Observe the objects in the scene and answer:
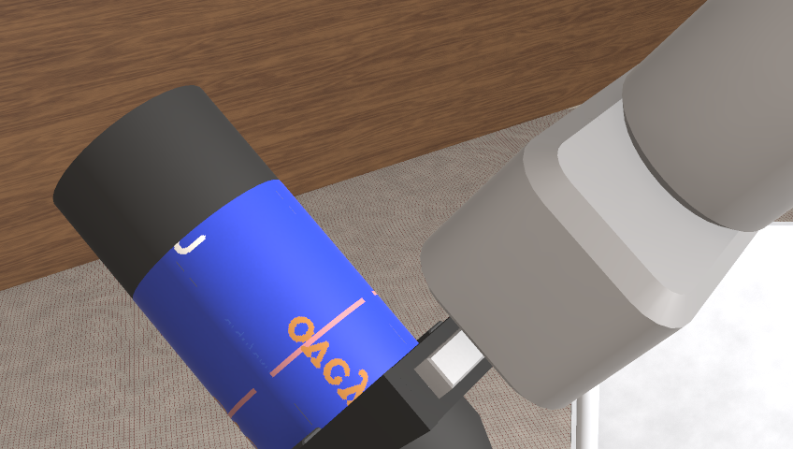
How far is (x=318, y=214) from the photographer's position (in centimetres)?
354.6

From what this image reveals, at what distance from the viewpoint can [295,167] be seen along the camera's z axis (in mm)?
3674

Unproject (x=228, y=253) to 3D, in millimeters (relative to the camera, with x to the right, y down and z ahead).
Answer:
(-49, 9, 318)

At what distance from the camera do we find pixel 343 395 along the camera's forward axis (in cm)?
31.3

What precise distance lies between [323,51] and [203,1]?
482 mm

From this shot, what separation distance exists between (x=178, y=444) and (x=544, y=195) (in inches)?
89.92

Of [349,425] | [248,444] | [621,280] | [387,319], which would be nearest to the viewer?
[621,280]

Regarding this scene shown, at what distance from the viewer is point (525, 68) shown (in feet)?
13.86

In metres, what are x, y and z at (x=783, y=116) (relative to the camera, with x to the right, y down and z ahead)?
(0.075, -0.021, 0.211)

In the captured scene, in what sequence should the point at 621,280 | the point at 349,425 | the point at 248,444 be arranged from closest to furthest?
the point at 621,280 < the point at 349,425 < the point at 248,444

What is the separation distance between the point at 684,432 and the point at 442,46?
8.940ft

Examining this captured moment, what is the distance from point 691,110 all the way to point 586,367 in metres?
0.06

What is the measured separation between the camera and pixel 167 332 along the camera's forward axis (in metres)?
0.33

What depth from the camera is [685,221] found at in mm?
230

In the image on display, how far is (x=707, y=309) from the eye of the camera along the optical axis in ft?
4.24

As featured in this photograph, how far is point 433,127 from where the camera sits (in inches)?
157.96

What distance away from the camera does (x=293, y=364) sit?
0.31m

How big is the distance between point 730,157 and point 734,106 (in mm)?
11

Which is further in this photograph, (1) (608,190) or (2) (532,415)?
(2) (532,415)

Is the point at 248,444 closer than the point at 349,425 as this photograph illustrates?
No

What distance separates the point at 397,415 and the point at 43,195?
308.0 centimetres

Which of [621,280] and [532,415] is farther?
[532,415]

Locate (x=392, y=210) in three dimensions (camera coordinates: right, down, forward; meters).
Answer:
(-0.014, -0.044, 3.543)
